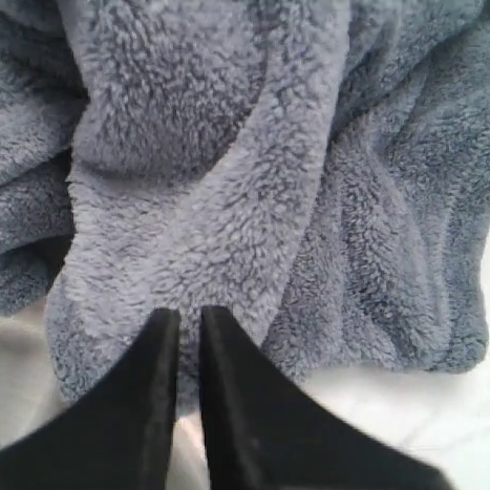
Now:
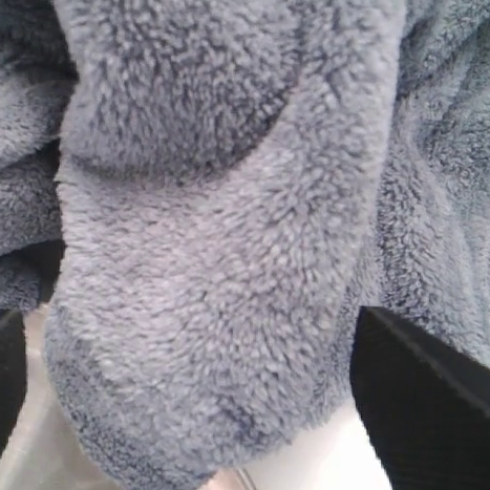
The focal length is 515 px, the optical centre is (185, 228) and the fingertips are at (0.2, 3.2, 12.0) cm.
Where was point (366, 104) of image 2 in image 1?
[308, 116]
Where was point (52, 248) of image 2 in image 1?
[61, 242]
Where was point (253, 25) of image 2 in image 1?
[226, 60]
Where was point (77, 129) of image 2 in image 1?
[86, 140]
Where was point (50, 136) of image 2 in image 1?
[62, 147]
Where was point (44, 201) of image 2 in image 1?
[55, 202]
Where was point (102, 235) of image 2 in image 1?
[100, 217]
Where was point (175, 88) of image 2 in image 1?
[166, 109]
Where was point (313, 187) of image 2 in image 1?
[262, 178]
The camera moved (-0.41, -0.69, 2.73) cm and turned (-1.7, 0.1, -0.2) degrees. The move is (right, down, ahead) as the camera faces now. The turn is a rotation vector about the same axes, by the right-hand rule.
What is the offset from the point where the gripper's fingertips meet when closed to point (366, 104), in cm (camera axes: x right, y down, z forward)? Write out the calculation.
In image 1: (308, 116)
Lens distortion: small
With the camera's turn undone = (308, 116) rotated by (1.7, -0.1, 0.2) degrees = (308, 100)
Shift in x = 308 - 366 = -58 px
Pixels from centre = 308 - 185 = 123 px
Depth = (focal length · move right - pixels from centre · move ahead) / shift = (515 · (-0.41) - 123 · 2.73) / (-58) = (-211.15 - 335.79) / (-58) = -546.94 / (-58) = 9.4 cm
Right of the camera = (x - centre x) · depth / focal length = (366 - 185) · 9.4 / 515 = 3.3 cm
Down from the camera = (y - centre y) · depth / focal length = (104 - 228) · 9.4 / 515 = -2.3 cm
Offset = (right, down, depth) - fingertips = (3.3, -2.3, 9.4) - (0.2, 3.2, 12.0) = (3.1, -5.5, -2.6) cm
Between the fingers? no
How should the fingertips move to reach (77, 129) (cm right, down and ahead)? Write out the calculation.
In image 1: (86, 140)
Lens distortion: small
With the camera's turn undone = (86, 140) rotated by (1.7, -0.1, 0.2) degrees = (85, 124)
Shift in x = 85 - 77 = 8 px, too small to triangulate
Estimated depth ≈ 12.8 cm
Right of the camera = (x - centre x) · depth / focal length = (77 - 185) · 12.8 / 515 = -2.7 cm
Down from the camera = (y - centre y) · depth / focal length = (129 - 228) · 12.8 / 515 = -2.5 cm
Offset = (right, down, depth) - fingertips = (-2.7, -2.5, 12.8) - (0.2, 3.2, 12.0) = (-2.9, -5.7, 0.8) cm
Between the fingers? no
